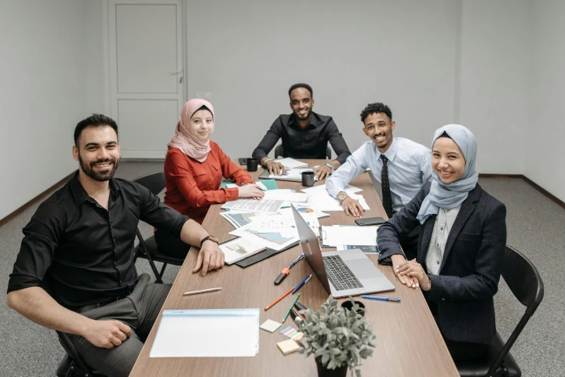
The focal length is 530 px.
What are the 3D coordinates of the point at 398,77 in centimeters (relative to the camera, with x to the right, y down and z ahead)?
(145, -139, 660)

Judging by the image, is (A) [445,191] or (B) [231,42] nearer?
(A) [445,191]

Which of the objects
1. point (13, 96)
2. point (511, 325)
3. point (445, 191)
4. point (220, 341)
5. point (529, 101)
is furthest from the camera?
point (529, 101)

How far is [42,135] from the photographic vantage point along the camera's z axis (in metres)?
5.45

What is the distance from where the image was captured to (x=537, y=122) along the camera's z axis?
5.95 m

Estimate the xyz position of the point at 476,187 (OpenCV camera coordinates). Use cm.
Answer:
(74, 0, 202)

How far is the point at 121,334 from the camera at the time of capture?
173 cm

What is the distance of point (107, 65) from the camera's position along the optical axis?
682 centimetres

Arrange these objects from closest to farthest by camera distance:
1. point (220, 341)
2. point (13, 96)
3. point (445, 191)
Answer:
point (220, 341) < point (445, 191) < point (13, 96)

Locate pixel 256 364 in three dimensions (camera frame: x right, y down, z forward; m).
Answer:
(-0.07, 0.46, 1.37)

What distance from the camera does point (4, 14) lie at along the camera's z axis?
4598 mm

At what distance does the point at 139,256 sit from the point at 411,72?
4.82 meters

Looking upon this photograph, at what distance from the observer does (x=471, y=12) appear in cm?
611

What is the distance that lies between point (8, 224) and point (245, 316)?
3823 millimetres

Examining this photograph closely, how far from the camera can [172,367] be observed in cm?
136

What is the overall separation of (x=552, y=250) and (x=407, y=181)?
1.71 meters

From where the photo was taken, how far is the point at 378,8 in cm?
644

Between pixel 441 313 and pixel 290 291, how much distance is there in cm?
60

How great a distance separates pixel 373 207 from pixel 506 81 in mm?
4289

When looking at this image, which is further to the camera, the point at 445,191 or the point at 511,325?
the point at 511,325

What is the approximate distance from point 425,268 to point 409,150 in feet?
3.52

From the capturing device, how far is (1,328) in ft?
9.58

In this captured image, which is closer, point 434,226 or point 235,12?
point 434,226
